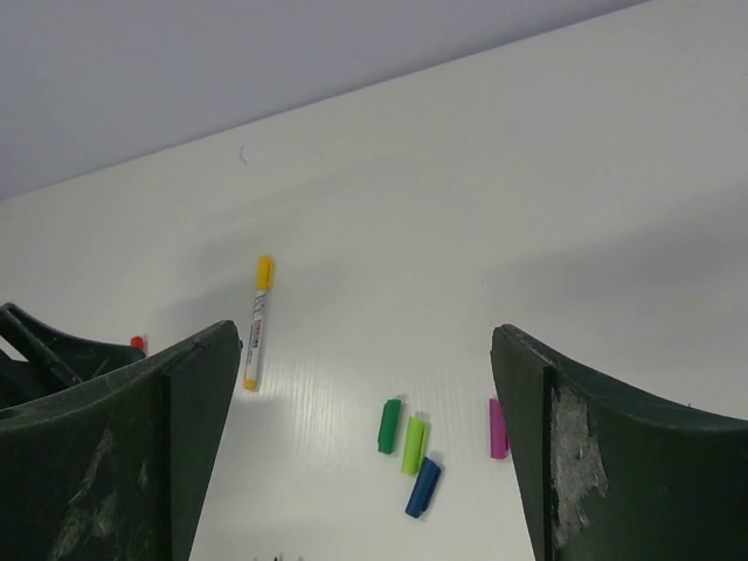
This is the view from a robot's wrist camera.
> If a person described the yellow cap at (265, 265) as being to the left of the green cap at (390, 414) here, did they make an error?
no
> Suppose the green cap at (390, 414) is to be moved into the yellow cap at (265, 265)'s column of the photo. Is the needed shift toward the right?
no
